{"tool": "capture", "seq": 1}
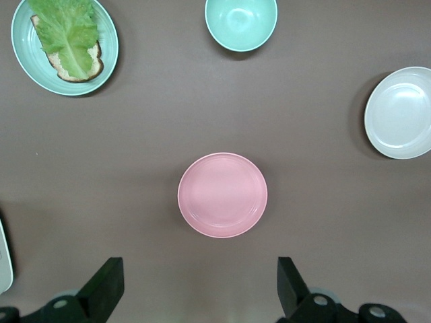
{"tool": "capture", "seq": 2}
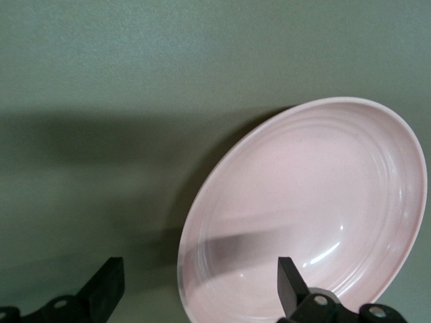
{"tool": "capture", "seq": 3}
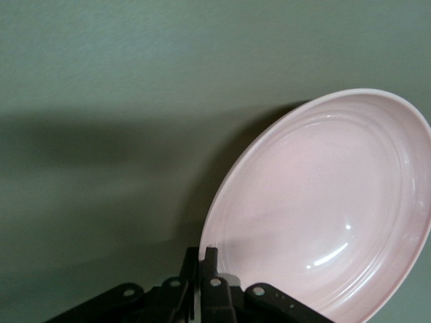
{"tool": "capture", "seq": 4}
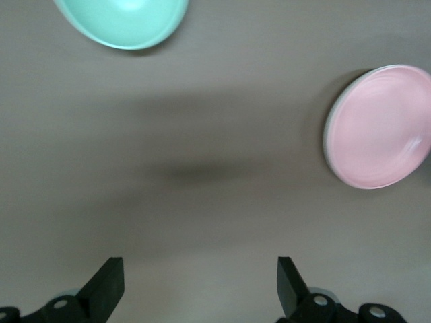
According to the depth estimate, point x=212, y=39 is 351 millimeters from the camera.
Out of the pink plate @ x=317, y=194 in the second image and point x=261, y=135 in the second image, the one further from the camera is the pink plate @ x=317, y=194 in the second image.
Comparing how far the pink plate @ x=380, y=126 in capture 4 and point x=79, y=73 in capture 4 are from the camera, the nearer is point x=79, y=73 in capture 4.
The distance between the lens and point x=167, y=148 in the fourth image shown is 393 millimeters.
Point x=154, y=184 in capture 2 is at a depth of 154 millimeters.
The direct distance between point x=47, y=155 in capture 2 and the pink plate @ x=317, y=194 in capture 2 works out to 175 millimeters.
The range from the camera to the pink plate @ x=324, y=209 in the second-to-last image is 185 millimeters.
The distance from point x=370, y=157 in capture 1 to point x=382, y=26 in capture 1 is 277 millimeters.
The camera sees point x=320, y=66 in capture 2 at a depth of 168 millimeters.
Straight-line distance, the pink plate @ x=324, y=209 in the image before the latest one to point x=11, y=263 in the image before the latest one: 193 millimeters.
